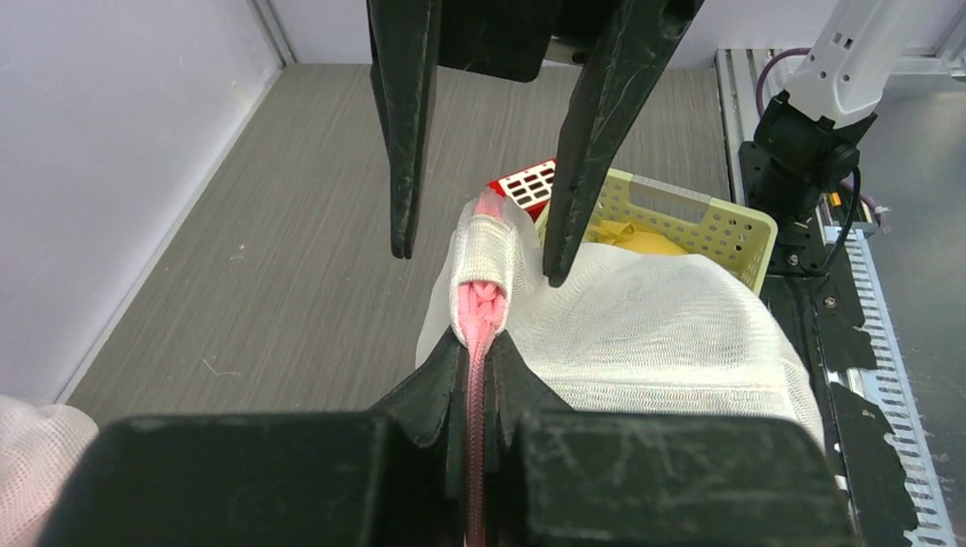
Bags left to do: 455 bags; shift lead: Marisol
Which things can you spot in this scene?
I can see black gripper fingers, a white mesh bag with a pink cord, a pale yellow-green basket with something yellow in it, a red and white object with rectangular holes, and a white and black robot arm.
Determine if the end effector, advanced 0.03 meters along its pointing direction, would still be short of the laundry bag at <648, 332>.
Nope.
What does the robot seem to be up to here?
It seems to be handling a white mesh bag, with one gripper holding its pink cord.
Which way is the laundry bag at <648, 332> from the fingertips, left or right, and how far in meters? Round it. Reply in plain English.
Centering the tool tip on the laundry bag at <648, 332> calls for a sideways translation of 0.06 meters to the right.
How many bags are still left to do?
There are 455 bags left to do.
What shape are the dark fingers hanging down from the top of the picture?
They are long and tapered, narrowing toward their lower tips.
